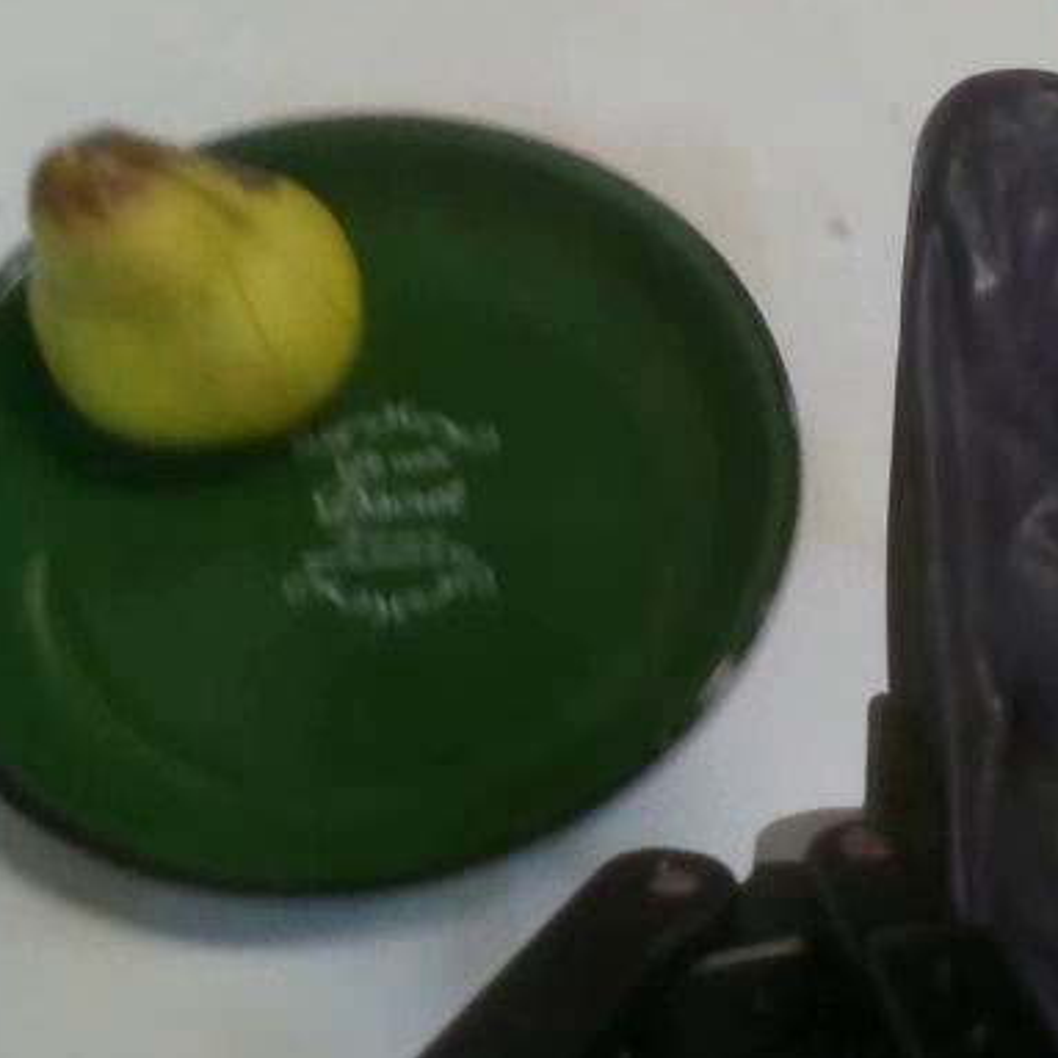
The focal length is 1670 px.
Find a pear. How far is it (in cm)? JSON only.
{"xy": [191, 294], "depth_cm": 39.9}
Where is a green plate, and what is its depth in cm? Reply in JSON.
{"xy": [352, 653], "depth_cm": 42.7}
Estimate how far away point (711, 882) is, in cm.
13.5
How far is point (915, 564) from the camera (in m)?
0.172
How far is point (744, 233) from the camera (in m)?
0.503
